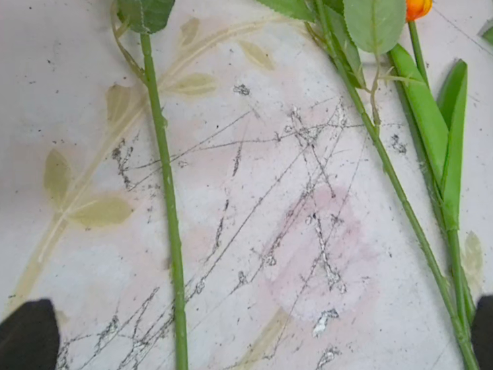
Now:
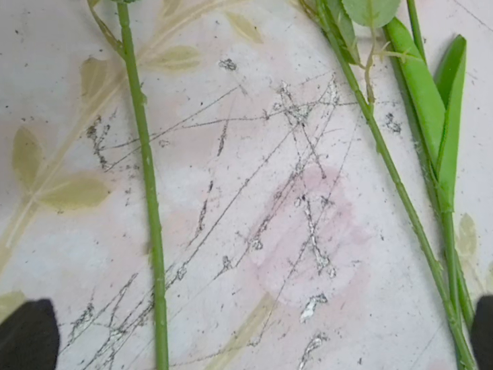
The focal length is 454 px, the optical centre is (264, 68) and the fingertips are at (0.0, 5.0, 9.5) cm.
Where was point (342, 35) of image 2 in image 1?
[348, 61]
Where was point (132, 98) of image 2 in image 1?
[154, 122]
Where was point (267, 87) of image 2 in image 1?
[278, 111]
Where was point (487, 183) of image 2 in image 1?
[492, 202]
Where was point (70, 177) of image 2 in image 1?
[96, 196]
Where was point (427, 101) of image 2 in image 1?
[431, 123]
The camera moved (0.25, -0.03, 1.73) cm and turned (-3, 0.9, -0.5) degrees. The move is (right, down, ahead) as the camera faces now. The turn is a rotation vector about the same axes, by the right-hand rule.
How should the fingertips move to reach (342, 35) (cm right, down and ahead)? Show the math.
Same point in image 1: (348, 61)
Lens distortion: small
With the camera's turn undone = (348, 61) rotated by (3, -0.9, 0.5) degrees = (341, 38)
Shift in y = 38 − 35 = 3 px, too small to triangulate
Depth by eye ≈ 26.6 cm
Right of the camera = (x − centre x) × depth / focal length = (342 − 264) × 26.6 / 454 = 4.6 cm
Down from the camera = (y − centre y) × depth / focal length = (35 − 68) × 26.6 / 454 = -1.9 cm
Offset = (right, down, depth) − fingertips = (4.6, -1.9, 26.6) − (0.0, 5.0, 9.5) = (4.6, -6.9, 17.1) cm
If I closed now, would that point be between the fingertips? no
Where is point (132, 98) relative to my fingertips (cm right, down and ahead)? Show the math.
Same point in image 1: (154, 122)
Lens distortion: small, but non-square pixels can throw off triangulation
Depth by eye ≈ 23.1 cm
Right of the camera = (x − centre x) × depth / focal length = (132 − 264) × 23.1 / 454 = -6.7 cm
Down from the camera = (y − centre y) × depth / focal length = (98 − 68) × 23.1 / 454 = 1.5 cm
Offset = (right, down, depth) − fingertips = (-6.7, 1.5, 23.1) − (0.0, 5.0, 9.5) = (-6.7, -3.5, 13.6) cm
If I closed now, would that point be between the fingertips? no
